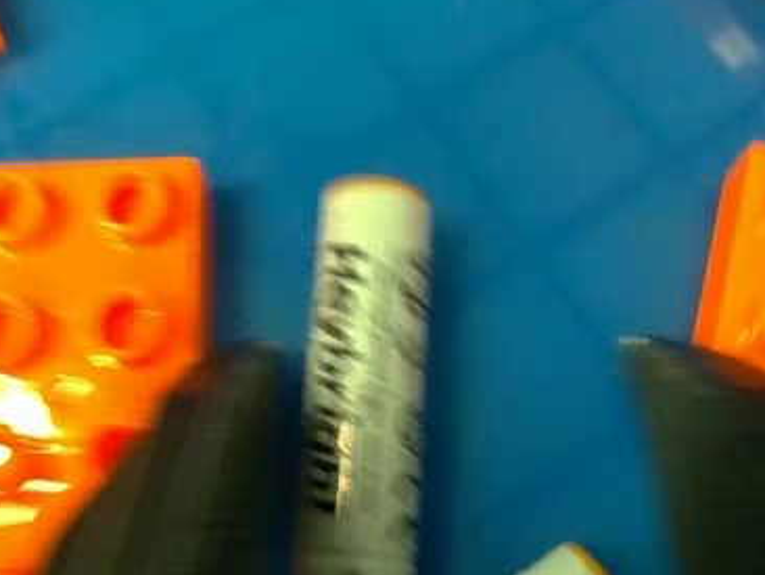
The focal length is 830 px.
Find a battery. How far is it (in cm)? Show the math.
Position in the image: (364, 381)
Edge pixels: (306, 378), (423, 385)
Size in the image = √((423 − 306)² + (385 − 378)²) = 117 px
Real size ≈ 1.5 cm
Distance = focal length × real size / size in the image = 830 × 1.5 / 117 = 10.6 cm
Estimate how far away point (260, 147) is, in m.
0.12
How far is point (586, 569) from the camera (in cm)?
9.8
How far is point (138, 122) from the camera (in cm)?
12.1
